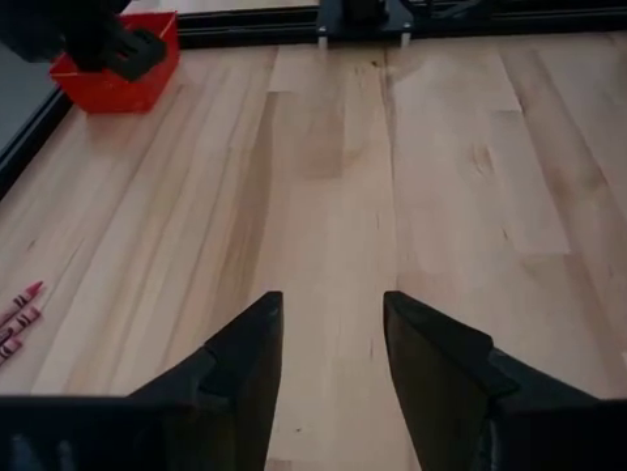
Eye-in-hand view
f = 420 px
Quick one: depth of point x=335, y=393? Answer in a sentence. Point x=335, y=393 is at a depth of 269mm.
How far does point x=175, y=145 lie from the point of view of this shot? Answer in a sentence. The depth of point x=175, y=145 is 450mm.
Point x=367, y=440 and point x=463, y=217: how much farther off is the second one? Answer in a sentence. Depth-wise, point x=463, y=217 exceeds point x=367, y=440 by 107mm.
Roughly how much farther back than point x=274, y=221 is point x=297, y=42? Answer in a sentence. The front-to-back separation from point x=274, y=221 back to point x=297, y=42 is 206mm.
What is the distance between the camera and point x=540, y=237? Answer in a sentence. Point x=540, y=237 appears at a camera distance of 338mm.
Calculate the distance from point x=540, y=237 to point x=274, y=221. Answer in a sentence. Measured point to point, point x=540, y=237 and point x=274, y=221 are 216mm apart.
